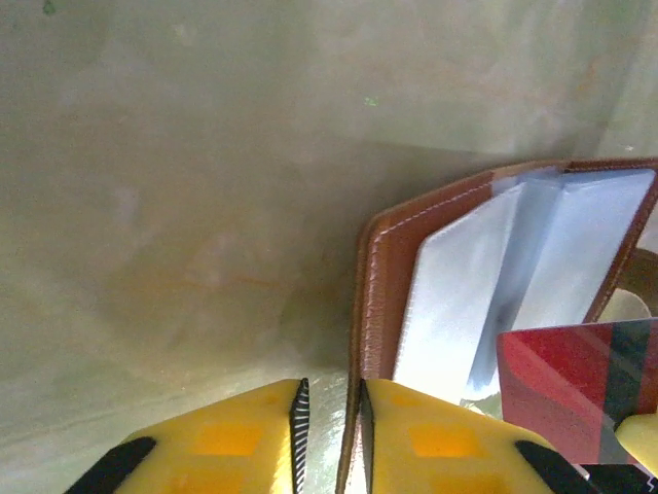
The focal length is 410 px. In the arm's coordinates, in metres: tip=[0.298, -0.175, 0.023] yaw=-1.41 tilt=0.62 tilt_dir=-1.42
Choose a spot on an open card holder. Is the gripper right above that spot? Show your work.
Open card holder: pixel (452, 298)
Going straight down, the gripper lands at: (302, 339)
Gap right in the image ≈ 0.048 m
Gap up in the image ≈ -0.002 m
Image right, in the arm's axes = (cos(yaw), sin(yaw)) = (cos(-1.41), sin(-1.41)) = (0.160, -0.987)
Image up, in the arm's axes = (-sin(yaw), cos(yaw)) = (0.987, 0.160)
Move = gap right × image right + gap up × image up = 0.048 × (0.160, -0.987) + (-0.002) × (0.987, 0.160) = (0.006, -0.048) m
Goal = tip + move = (0.298, -0.175) + (0.006, -0.048) = (0.304, -0.223) m
Distance to move = √(0.006² + (-0.048)²) = 0.048 m
Lined up (within 0.02 m)? 0.048 ≥ 0.02, so no
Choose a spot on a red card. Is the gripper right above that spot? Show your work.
Red card: pixel (560, 386)
Going straight down, the gripper lands at: (302, 339)
Gap right in the image ≈ 0.089 m
Gap up in the image ≈ -0.044 m
Image right, in the arm's axes = (cos(yaw), sin(yaw)) = (cos(-1.41), sin(-1.41)) = (0.160, -0.987)
Image up, in the arm's axes = (-sin(yaw), cos(yaw)) = (0.987, 0.160)
Move = gap right × image right + gap up × image up = 0.089 × (0.160, -0.987) + (-0.044) × (0.987, 0.160) = (-0.029, -0.095) m
Goal = tip + move = (0.298, -0.175) + (-0.029, -0.095) = (0.269, -0.270) m
Distance to move = √((-0.029)² + (-0.095)²) = 0.099 m
Lined up (within 0.02 m)? 0.099 ≥ 0.02, so no
